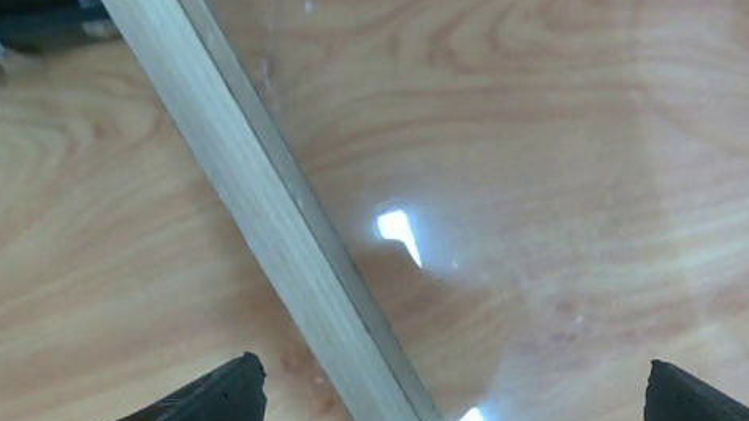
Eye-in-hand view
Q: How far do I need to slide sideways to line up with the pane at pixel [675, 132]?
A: right by 75 millimeters
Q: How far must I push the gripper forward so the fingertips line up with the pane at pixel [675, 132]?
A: 109 millimeters
